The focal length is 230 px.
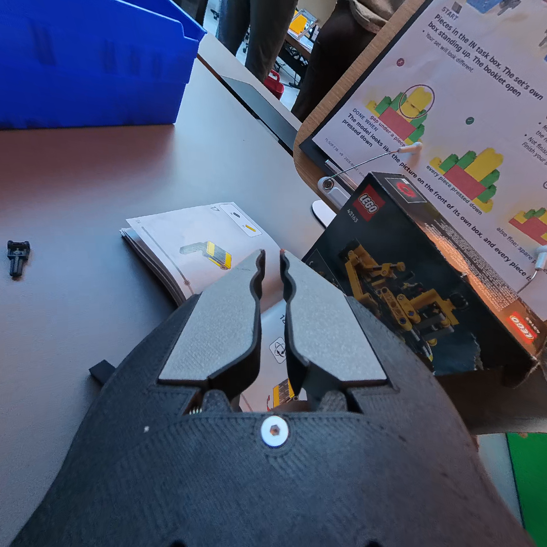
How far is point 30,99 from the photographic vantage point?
0.18 m

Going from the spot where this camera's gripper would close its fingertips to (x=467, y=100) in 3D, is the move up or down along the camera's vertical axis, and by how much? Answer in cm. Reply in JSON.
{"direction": "up", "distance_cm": 14.4}

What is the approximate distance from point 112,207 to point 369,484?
231 mm

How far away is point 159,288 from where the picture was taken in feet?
0.56

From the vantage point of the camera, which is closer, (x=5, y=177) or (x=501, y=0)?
(x=5, y=177)

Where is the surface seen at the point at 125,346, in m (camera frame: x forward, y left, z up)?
(0.141, 0.091, -0.044)

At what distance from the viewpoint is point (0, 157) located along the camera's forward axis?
0.558 feet

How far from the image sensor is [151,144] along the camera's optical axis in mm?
258

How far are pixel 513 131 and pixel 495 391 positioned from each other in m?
0.22

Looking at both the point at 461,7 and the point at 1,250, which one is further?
the point at 461,7

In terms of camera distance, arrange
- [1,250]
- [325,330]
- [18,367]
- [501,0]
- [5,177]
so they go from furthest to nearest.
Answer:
1. [501,0]
2. [5,177]
3. [1,250]
4. [18,367]
5. [325,330]

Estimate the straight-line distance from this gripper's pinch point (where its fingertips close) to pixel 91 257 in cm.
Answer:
12.7

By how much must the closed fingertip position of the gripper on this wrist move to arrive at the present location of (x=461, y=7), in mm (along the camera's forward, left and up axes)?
(51, -168, 223)

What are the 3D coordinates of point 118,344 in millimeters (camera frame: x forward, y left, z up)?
(139, 94, -43)

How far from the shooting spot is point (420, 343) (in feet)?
0.52

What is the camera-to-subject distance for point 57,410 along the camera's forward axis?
4.44 inches

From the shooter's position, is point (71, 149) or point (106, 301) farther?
point (71, 149)

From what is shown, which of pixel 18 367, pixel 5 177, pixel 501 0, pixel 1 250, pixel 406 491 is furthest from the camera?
pixel 501 0

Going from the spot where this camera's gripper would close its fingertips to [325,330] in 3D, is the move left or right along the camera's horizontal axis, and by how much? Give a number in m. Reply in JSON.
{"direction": "right", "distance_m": 0.019}

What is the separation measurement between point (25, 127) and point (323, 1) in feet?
6.77

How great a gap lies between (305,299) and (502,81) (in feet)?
0.92

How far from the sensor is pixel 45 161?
7.28 inches

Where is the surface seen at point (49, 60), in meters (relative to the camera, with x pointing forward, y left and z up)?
(0.166, 0.163, 0.154)

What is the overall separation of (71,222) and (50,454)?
14.3cm

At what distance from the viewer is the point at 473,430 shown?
0.14 m

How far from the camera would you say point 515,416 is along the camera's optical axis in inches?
4.94

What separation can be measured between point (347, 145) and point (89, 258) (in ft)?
0.84
